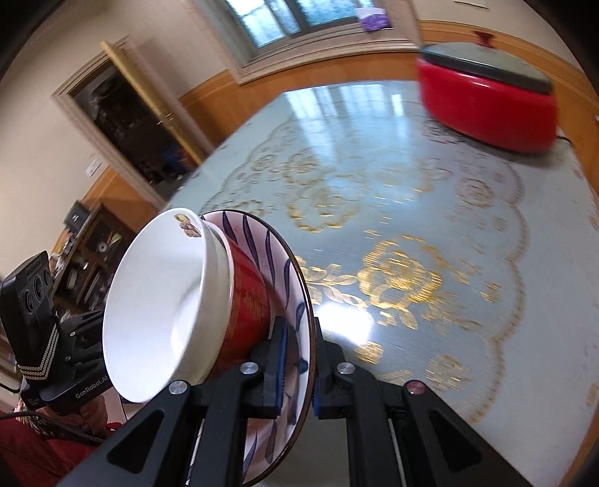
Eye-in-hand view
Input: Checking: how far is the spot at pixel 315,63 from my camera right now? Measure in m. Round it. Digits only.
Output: 1.02
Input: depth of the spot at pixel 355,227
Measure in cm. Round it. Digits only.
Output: 28
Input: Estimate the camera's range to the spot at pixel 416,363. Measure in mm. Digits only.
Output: 176
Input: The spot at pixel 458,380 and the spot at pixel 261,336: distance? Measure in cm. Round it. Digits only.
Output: 19
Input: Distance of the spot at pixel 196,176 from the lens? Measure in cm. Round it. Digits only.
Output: 59
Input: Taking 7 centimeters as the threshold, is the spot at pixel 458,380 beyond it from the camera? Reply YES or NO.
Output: YES.
